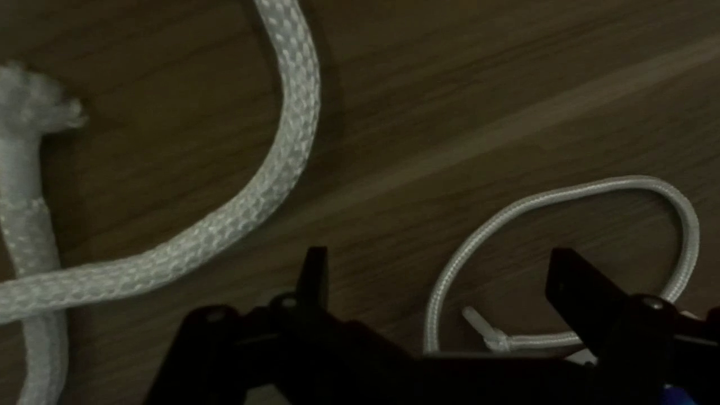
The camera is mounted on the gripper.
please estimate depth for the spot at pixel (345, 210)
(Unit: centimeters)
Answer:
18.0 cm
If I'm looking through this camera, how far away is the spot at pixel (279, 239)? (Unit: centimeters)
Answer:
17.9 cm
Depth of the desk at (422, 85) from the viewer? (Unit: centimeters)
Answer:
16.9 cm
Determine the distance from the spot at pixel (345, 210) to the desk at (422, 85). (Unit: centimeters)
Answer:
6.2 cm
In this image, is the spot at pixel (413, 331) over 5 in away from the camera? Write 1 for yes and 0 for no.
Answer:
1
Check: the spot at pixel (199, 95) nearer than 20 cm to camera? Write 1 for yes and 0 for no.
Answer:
1
